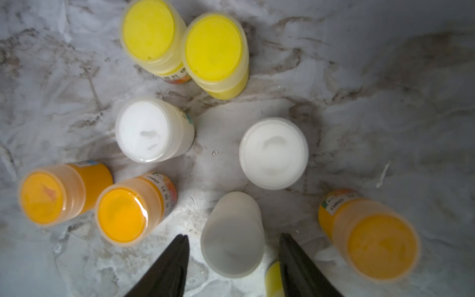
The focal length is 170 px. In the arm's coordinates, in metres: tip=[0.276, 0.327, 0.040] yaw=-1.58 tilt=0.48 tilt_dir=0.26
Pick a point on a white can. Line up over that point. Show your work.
White can: pixel (232, 221)
Where the gripper would land: (235, 242)
Error right in the image ~ 0.000 m
Error up in the image ~ 0.015 m
Image right, in the arm's axes = (cos(yaw), sin(yaw)) = (cos(-1.58), sin(-1.58)) = (-0.009, -1.000)
Image up, in the arm's axes = (-sin(yaw), cos(yaw)) = (1.000, -0.009)
Move = error right * image right + error up * image up = 0.000 * (-0.009, -1.000) + 0.015 * (1.000, -0.009) = (0.015, 0.000) m
New position = tip + move = (0.276, 0.327) + (0.015, 0.000) = (0.291, 0.327) m
Length of the move = sqrt(0.015**2 + 0.000**2) = 0.015 m
Lined up to begin with (within 0.02 m)? 0.015 < 0.02, so yes
